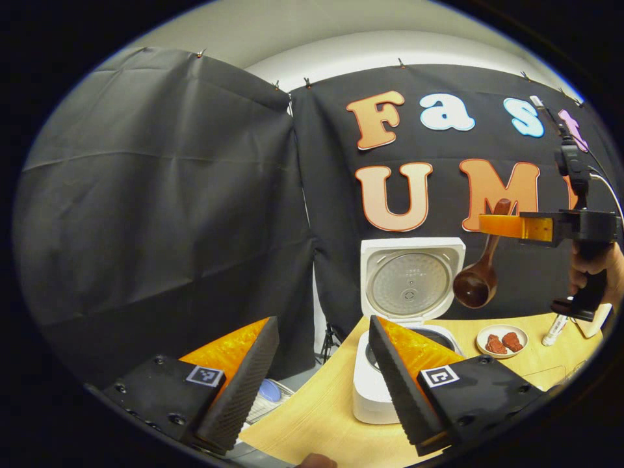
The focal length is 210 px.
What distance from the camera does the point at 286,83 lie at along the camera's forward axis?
39.95 inches

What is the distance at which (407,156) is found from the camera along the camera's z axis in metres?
0.730

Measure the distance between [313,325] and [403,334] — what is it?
116.2cm

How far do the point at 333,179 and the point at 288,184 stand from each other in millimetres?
224

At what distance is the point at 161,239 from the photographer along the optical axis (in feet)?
1.433

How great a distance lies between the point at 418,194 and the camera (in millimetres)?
726

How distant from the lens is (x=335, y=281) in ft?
3.477

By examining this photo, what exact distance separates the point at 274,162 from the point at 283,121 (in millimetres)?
336

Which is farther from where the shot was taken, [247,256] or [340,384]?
[247,256]

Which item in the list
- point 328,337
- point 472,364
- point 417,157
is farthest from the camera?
point 328,337

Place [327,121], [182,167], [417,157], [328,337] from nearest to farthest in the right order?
1. [182,167]
2. [417,157]
3. [327,121]
4. [328,337]

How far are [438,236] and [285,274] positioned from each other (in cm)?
66.5

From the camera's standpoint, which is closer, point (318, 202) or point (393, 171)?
point (393, 171)

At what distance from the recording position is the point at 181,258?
1.590 ft

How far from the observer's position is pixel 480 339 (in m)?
0.414

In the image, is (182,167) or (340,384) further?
(182,167)

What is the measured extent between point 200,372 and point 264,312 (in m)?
0.776

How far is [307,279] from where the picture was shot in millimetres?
1046

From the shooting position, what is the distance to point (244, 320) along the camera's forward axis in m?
0.675

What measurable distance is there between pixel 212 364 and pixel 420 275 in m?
0.455

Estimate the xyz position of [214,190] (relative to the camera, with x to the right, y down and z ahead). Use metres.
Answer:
(-0.307, -0.153, 0.590)

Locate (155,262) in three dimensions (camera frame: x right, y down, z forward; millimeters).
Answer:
(-401, 79, 416)

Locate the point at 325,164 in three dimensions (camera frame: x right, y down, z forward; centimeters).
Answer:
(6.7, -39.6, 98.3)
